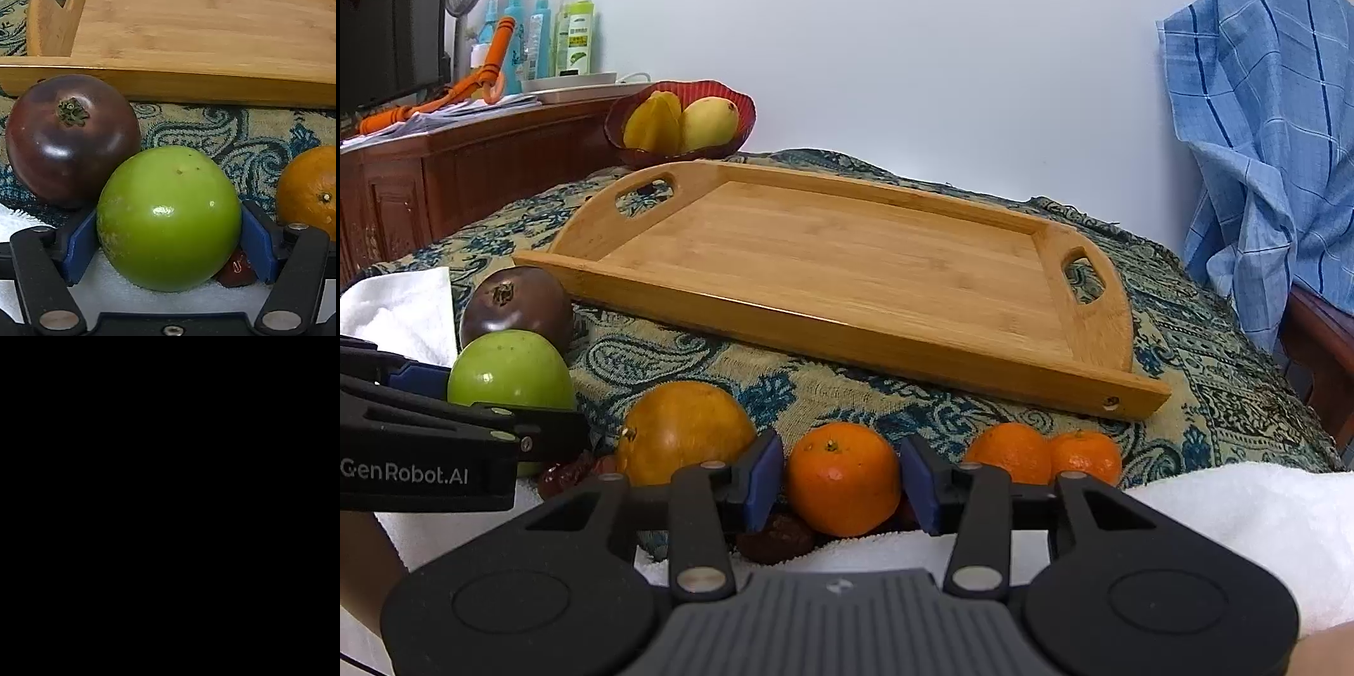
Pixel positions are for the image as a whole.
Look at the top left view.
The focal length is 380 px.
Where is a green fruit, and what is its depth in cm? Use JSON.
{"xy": [168, 218], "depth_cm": 12.1}
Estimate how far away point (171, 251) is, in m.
0.119
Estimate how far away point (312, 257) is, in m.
0.084
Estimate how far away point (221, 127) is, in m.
0.232
